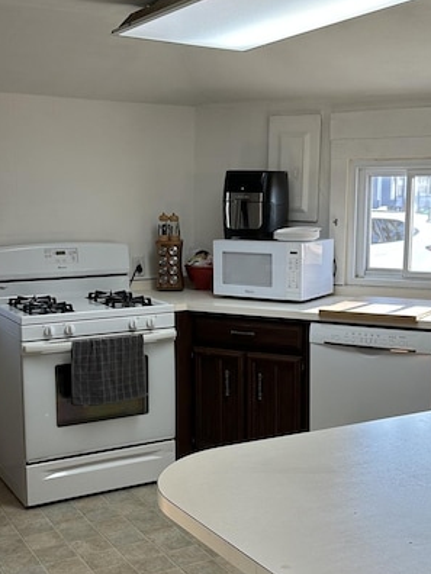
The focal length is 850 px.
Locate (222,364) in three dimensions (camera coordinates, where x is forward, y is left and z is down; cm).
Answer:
(421, -4, 39)

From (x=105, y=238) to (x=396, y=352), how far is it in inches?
69.4

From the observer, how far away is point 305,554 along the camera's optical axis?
122cm

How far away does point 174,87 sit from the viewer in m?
4.52

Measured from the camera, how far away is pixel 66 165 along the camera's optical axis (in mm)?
4468

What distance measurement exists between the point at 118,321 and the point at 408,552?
9.17 ft

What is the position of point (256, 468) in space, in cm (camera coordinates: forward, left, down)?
(162, -8, 35)

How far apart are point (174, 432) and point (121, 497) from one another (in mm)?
425

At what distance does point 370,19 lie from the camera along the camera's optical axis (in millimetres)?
3414

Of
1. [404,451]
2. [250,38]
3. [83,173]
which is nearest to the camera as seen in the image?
[404,451]

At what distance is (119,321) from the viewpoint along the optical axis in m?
3.92

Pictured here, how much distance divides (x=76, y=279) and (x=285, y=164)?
1.28 meters

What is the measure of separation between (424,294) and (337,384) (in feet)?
2.65

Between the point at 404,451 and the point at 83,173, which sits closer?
the point at 404,451

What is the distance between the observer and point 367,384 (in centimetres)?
379

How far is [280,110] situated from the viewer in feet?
15.1

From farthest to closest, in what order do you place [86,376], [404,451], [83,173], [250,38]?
[83,173]
[86,376]
[250,38]
[404,451]

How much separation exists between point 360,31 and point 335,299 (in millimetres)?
1396

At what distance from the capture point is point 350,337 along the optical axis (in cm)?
382

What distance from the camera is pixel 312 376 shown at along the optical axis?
3.93m

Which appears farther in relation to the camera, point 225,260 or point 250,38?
point 225,260

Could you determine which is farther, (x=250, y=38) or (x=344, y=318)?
(x=344, y=318)

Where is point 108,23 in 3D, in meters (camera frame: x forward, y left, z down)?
(3.57, 0.44, -1.09)
